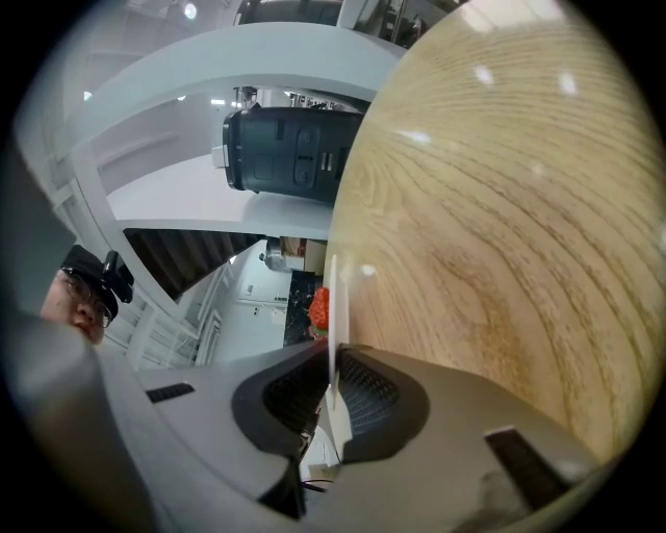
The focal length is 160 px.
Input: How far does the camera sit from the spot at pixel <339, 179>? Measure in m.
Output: 0.870 meters.
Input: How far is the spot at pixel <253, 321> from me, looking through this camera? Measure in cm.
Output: 297.9 centimeters.
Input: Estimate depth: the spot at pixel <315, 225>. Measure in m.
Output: 1.008 meters.
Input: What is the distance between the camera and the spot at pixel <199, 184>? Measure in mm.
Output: 1188 millimeters.
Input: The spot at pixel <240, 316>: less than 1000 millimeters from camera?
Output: Nope.
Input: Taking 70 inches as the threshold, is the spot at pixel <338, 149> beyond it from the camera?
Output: Nope.
